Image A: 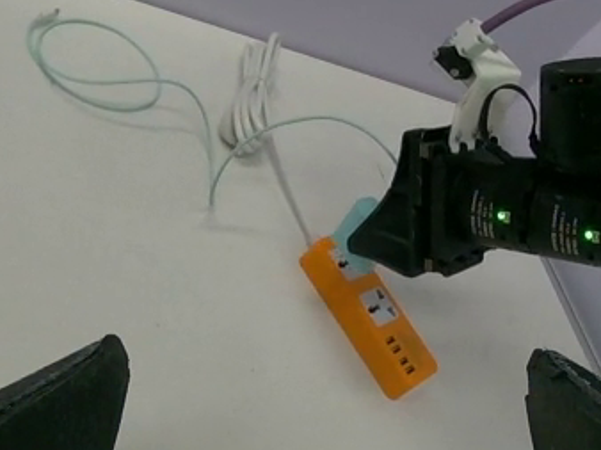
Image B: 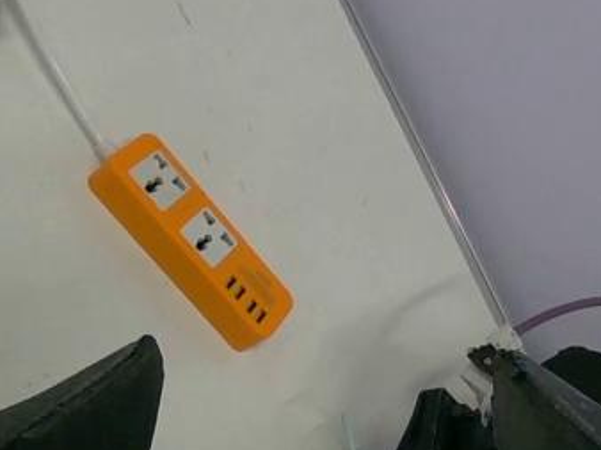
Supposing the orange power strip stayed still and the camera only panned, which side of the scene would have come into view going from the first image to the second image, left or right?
Right
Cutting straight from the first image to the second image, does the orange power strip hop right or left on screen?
Left
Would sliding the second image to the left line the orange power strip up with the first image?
No
